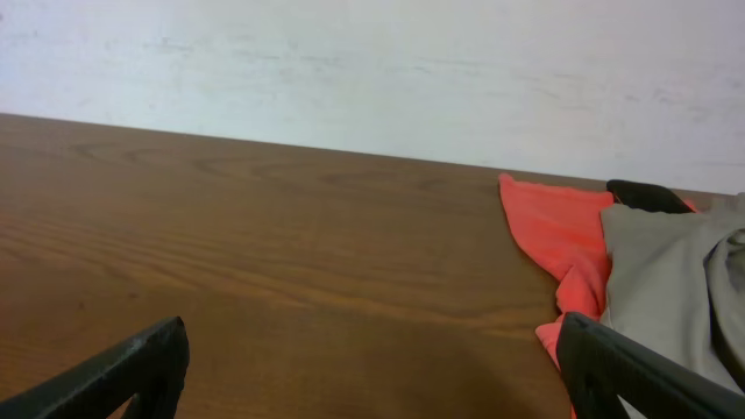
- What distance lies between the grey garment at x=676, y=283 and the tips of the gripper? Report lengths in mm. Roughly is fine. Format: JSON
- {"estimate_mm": 311}
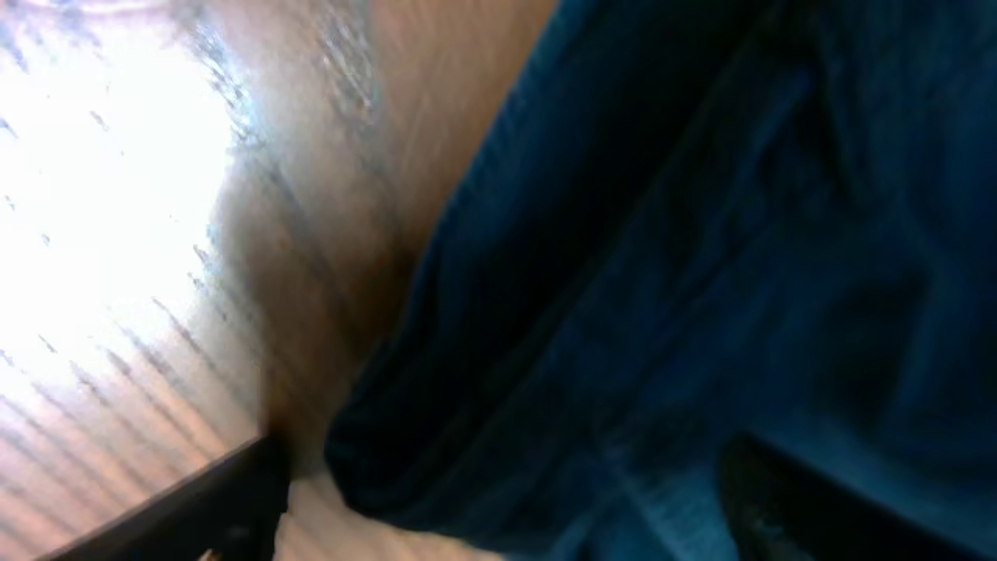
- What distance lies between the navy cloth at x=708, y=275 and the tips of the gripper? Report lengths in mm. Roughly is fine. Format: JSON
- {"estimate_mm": 51}
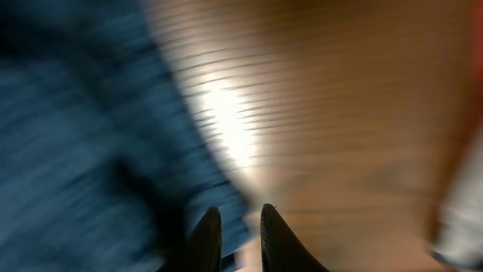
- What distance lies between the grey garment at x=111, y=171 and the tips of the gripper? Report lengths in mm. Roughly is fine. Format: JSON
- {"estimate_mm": 125}
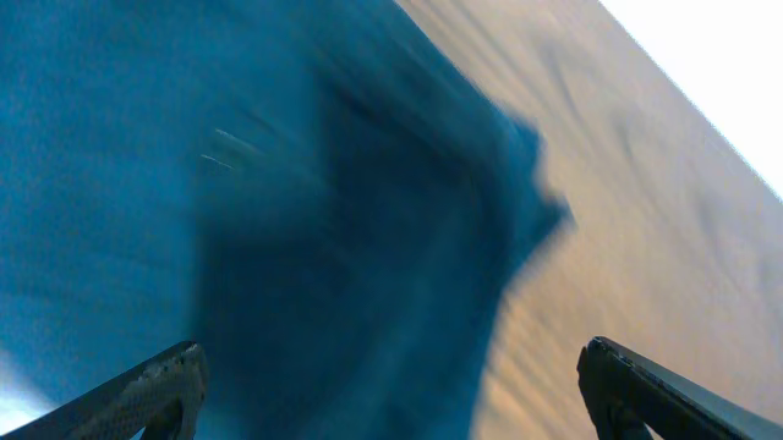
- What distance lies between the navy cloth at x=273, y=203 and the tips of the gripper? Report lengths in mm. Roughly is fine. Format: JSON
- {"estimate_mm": 136}
